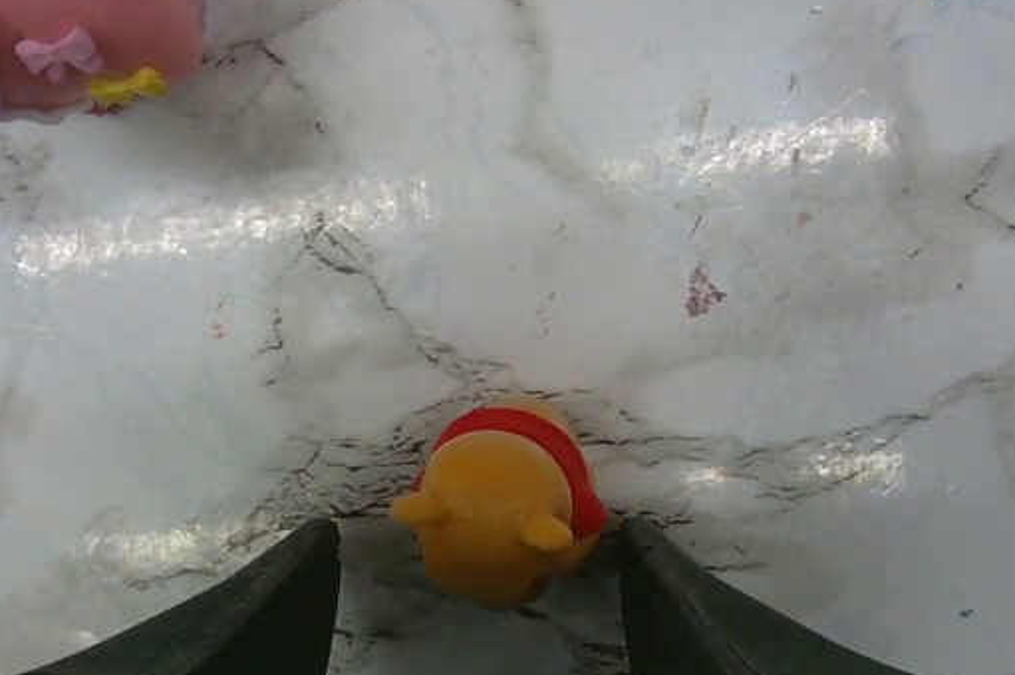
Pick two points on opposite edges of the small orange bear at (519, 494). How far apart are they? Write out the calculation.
True span ≈ 3.1 cm
Opposite edges: (423, 554), (580, 457)
Span in the image = sqrt((580 - 423)^2 + (554 - 457)^2) = 185 px
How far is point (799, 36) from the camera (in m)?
0.136
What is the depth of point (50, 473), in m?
0.155
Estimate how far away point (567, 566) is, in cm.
12.6
